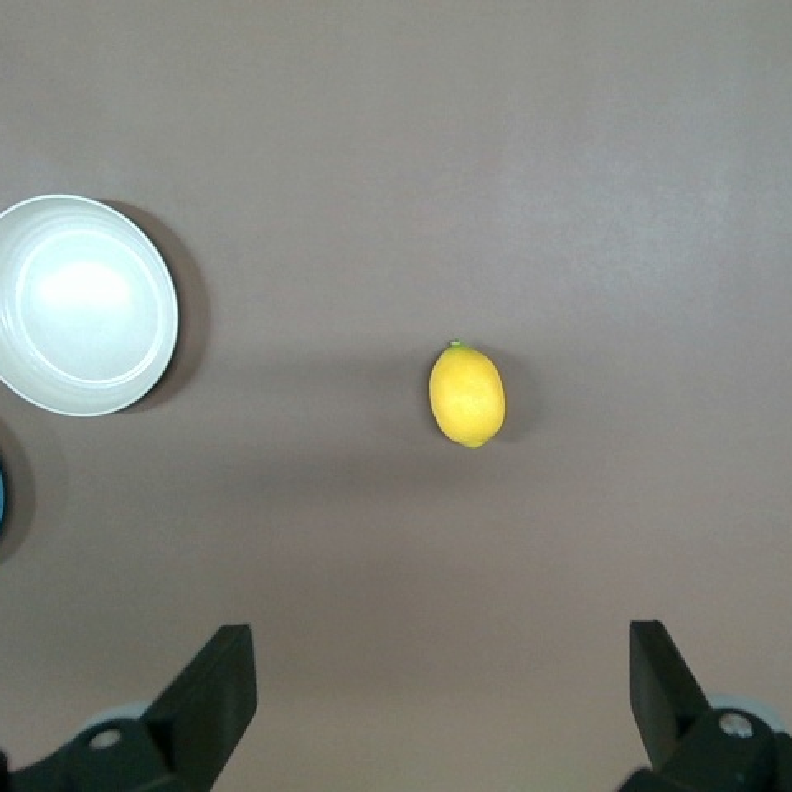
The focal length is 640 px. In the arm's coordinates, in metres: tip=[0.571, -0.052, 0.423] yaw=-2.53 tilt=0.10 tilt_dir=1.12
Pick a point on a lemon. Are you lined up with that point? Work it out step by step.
Lemon: pixel (466, 378)
Going straight down, the gripper lands at: (506, 395)
Gap right in the image ≈ -0.033 m
Gap up in the image ≈ 0.017 m
Image right, in the arm's axes = (cos(yaw), sin(yaw)) = (cos(-2.53), sin(-2.53)) = (-0.819, -0.574)
Image up, in the arm's axes = (-sin(yaw), cos(yaw)) = (0.574, -0.819)
Move = gap right × image right + gap up × image up = -0.033 × (-0.819, -0.574) + 0.017 × (0.574, -0.819) = (0.037, 0.005) m
Goal = tip + move = (0.571, -0.052) + (0.037, 0.005) = (0.608, -0.047) m
Length of the move = √(0.037² + 0.005²) = 0.037 m
Lined up (within 0.02 m)? 0.037 ≥ 0.02, so no
